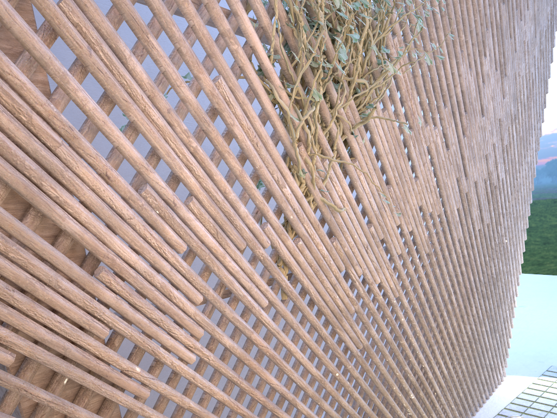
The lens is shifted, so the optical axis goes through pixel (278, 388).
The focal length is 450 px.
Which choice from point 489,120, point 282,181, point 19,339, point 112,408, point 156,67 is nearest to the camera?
point 19,339

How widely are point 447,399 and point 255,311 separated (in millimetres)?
2428

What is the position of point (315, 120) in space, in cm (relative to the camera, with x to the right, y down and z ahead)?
(13, -90, 150)

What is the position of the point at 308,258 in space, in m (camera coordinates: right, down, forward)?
(0.11, -0.49, 1.68)

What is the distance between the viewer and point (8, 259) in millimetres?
942

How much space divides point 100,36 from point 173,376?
2.69ft

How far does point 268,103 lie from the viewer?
1.36 meters

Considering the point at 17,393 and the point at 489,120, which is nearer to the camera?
the point at 17,393

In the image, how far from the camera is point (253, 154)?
1351 millimetres

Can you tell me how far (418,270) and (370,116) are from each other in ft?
3.53

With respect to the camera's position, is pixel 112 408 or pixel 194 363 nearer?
pixel 112 408

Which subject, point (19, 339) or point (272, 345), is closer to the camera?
point (19, 339)

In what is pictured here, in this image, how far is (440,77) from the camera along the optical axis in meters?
2.26

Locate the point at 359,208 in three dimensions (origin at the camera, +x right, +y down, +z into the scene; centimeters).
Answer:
(74, -164, 407)

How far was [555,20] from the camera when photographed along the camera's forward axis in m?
3.67

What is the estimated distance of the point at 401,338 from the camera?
98.3 inches

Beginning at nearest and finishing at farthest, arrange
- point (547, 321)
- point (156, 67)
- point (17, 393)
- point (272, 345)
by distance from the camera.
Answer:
1. point (17, 393)
2. point (156, 67)
3. point (272, 345)
4. point (547, 321)

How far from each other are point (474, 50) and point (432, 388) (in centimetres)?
205

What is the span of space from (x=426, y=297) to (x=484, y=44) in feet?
4.85

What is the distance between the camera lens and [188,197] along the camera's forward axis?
1.22m

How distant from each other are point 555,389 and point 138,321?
474cm

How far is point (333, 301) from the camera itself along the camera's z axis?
6.14 feet

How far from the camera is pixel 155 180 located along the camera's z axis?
3.65 feet
